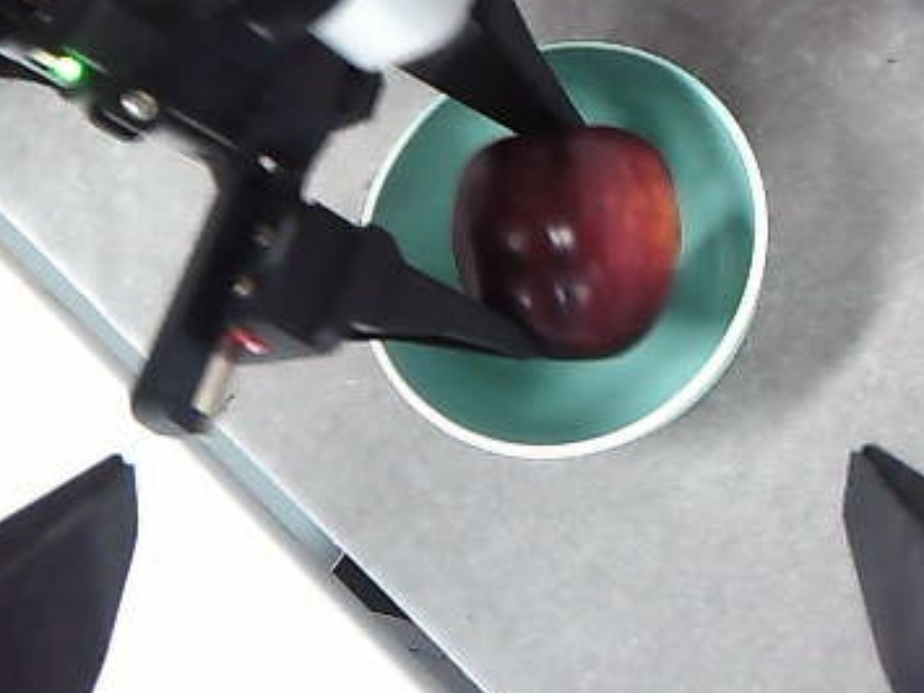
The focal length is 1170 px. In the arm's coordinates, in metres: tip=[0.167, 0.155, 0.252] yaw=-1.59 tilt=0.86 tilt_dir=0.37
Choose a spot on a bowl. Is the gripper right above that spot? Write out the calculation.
Bowl: at (706, 162)
Spot straight below the gripper: (828, 632)
Offset right in the image ~ -0.014 m
Offset up in the image ~ 0.123 m
Image right, in the arm's axes = (cos(yaw), sin(yaw)) = (cos(-1.59), sin(-1.59)) = (-0.019, -1.000)
Image up, in the arm's axes = (-sin(yaw), cos(yaw)) = (1.000, -0.019)
Move = offset right * image right + offset up * image up = -0.014 * (-0.019, -1.000) + 0.123 * (1.000, -0.019) = (0.123, 0.012) m
Target = tip + move = (0.167, 0.155) + (0.123, 0.012) = (0.290, 0.167) m
Distance to move = sqrt(0.123**2 + 0.012**2) = 0.124 m
Lined up (within 0.02 m)? 0.124 >= 0.02, so no
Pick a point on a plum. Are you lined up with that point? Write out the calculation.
Plum: at (568, 240)
Spot straight below the gripper: (828, 632)
Offset right in the image ~ -0.038 m
Offset up in the image ~ 0.082 m
Image right, in the arm's axes = (cos(yaw), sin(yaw)) = (cos(-1.59), sin(-1.59)) = (-0.019, -1.000)
Image up, in the arm's axes = (-sin(yaw), cos(yaw)) = (1.000, -0.019)
Move = offset right * image right + offset up * image up = -0.038 * (-0.019, -1.000) + 0.082 * (1.000, -0.019) = (0.083, 0.036) m
Target = tip + move = (0.167, 0.155) + (0.083, 0.036) = (0.250, 0.191) m
Distance to move = sqrt(0.083**2 + 0.036**2) = 0.090 m
Lined up (within 0.02 m)? 0.090 >= 0.02, so no
